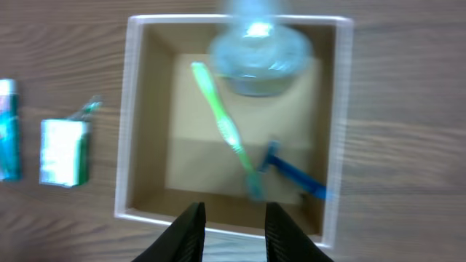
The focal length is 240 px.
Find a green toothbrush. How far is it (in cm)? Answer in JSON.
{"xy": [226, 124], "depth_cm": 30.4}
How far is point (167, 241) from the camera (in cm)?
6.3
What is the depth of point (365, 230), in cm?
27.8
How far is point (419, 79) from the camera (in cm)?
27.1
